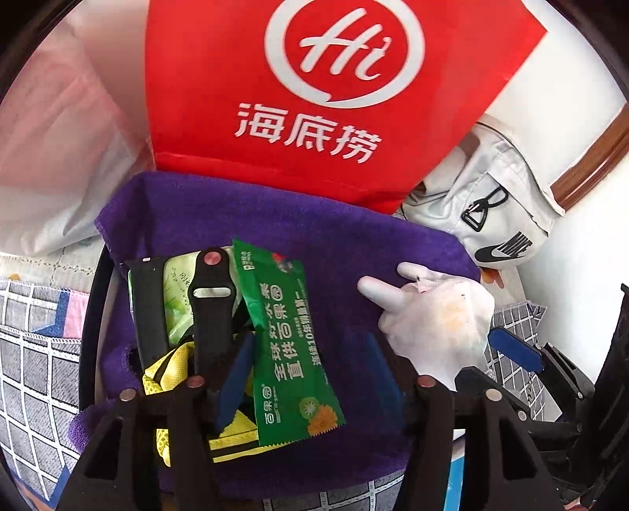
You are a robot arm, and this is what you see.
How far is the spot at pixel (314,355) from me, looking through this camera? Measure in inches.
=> 5.2 inches
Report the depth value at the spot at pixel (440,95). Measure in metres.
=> 0.107 metres
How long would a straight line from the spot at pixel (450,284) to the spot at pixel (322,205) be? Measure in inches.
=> 4.8 inches
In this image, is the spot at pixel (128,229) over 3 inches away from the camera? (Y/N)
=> Y
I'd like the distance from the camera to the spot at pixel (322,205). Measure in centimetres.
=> 19.0 centimetres
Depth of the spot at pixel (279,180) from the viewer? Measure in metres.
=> 0.176 metres
